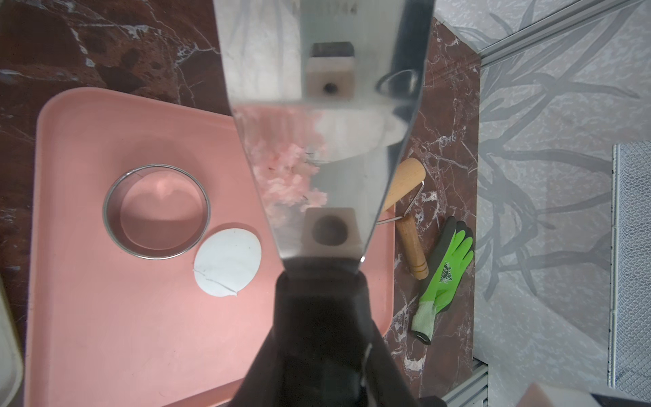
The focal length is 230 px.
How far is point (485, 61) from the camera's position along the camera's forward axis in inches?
23.02

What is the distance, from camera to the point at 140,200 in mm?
201

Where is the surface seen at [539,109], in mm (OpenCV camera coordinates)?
(487, -197, 513)

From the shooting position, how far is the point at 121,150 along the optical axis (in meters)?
0.19

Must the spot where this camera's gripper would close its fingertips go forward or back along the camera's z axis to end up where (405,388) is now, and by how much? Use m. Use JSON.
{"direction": "back", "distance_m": 0.034}

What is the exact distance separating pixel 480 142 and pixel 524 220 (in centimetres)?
20.9

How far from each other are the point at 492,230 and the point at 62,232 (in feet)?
2.45

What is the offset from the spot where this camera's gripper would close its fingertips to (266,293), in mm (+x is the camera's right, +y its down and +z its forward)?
(-66, 48, 168)

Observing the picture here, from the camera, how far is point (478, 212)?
60.4 cm

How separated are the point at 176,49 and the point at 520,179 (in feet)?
2.26

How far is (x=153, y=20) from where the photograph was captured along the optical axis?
0.21 metres

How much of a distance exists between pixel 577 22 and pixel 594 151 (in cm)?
24.8

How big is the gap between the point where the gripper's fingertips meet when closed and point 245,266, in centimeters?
17.3

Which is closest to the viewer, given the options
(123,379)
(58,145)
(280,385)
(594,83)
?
(280,385)

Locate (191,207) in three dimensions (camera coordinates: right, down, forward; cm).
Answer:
(-12.9, 0.4, 22.2)

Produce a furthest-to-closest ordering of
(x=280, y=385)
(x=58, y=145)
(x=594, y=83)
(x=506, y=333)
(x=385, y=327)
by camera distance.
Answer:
(x=506, y=333), (x=594, y=83), (x=385, y=327), (x=58, y=145), (x=280, y=385)

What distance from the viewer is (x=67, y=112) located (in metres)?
0.17

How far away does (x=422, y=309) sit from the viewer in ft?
1.33

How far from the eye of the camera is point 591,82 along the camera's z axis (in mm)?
449

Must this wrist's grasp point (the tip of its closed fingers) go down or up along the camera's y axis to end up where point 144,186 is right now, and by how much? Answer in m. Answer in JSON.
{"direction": "up", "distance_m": 0.064}

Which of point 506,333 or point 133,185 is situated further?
point 506,333

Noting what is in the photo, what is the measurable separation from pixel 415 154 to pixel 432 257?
0.603ft

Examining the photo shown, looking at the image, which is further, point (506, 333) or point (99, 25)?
point (506, 333)

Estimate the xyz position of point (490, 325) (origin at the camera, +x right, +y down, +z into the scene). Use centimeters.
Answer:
(41.8, 28.6, 56.9)

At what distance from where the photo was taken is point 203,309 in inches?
8.98

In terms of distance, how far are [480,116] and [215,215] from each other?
0.69m

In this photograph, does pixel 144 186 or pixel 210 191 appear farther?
pixel 210 191
